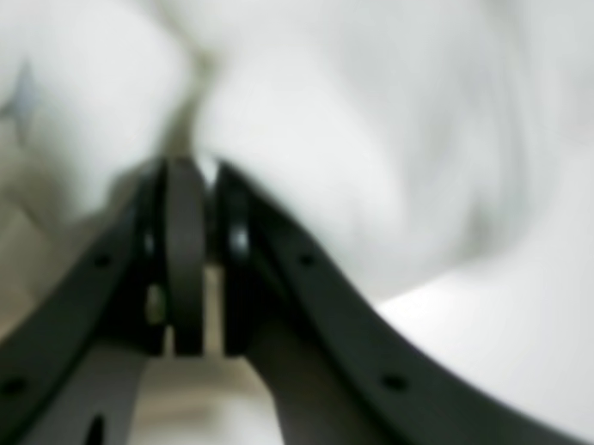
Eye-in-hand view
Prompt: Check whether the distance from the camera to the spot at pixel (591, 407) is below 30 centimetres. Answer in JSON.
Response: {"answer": true}

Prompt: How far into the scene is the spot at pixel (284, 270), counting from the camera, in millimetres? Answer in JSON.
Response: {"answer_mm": 81}

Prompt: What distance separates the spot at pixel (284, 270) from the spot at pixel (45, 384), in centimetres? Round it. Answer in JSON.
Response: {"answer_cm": 4}

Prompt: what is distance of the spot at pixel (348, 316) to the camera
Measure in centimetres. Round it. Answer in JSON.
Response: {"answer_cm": 7}

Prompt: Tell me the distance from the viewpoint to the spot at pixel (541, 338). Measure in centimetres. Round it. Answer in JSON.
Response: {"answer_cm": 15}

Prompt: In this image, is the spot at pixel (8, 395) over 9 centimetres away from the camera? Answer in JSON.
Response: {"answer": false}

